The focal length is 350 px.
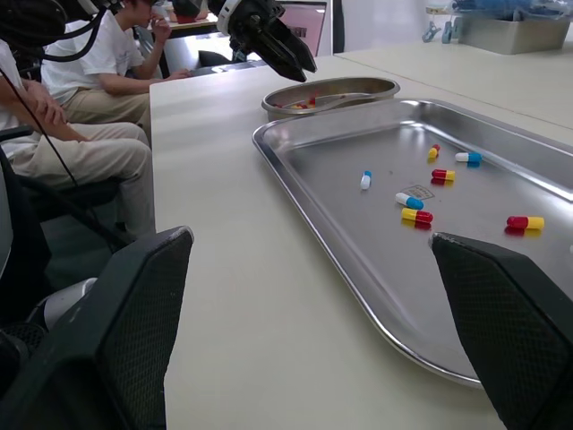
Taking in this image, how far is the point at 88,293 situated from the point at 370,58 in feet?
2.439

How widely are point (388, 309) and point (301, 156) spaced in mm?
211

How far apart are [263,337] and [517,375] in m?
0.116

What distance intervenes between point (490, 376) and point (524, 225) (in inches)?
6.91

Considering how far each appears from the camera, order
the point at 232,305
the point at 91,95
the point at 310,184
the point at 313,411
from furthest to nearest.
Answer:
1. the point at 91,95
2. the point at 310,184
3. the point at 232,305
4. the point at 313,411

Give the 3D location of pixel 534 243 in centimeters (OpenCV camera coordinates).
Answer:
(15.1, 1.5, 20.5)

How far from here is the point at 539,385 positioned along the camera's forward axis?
0.201 feet

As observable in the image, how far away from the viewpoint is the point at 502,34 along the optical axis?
606mm

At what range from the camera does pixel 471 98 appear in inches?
16.82

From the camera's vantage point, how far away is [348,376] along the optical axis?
5.66 inches

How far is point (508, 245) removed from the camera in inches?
8.08

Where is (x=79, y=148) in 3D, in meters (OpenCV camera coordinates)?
(-0.593, -0.204, 1.003)

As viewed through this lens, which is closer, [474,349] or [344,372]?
[474,349]

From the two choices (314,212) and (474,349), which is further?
(314,212)

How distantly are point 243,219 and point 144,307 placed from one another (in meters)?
0.186

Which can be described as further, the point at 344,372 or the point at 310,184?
the point at 310,184

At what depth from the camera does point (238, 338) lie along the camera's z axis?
166 mm

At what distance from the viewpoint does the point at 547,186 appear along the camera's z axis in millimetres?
254

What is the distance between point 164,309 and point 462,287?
0.072 metres

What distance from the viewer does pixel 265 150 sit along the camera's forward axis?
30.3 centimetres

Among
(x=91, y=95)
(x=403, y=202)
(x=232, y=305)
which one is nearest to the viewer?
(x=232, y=305)

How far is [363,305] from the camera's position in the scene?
152 millimetres

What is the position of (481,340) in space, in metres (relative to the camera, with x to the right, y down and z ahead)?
(0.045, 0.028, 0.078)
